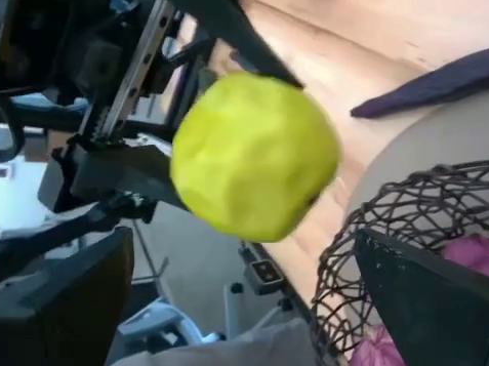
Report fingertip-to-purple eggplant at (480, 72) range. No need to be exact.
Around 315mm.
